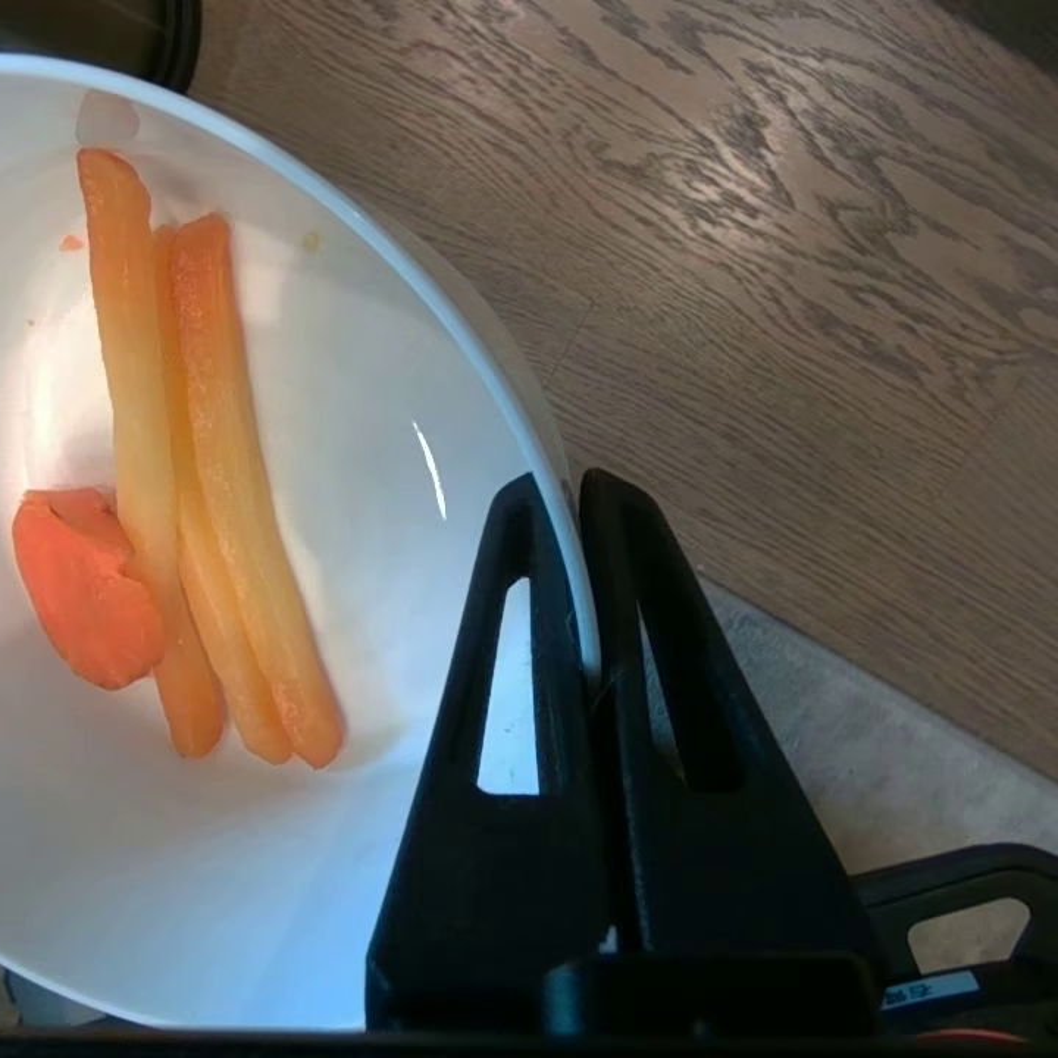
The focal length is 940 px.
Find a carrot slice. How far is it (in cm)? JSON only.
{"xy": [235, 487], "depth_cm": 13.6}
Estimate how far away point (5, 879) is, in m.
0.137
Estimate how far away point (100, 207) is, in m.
0.120
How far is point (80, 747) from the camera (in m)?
0.152
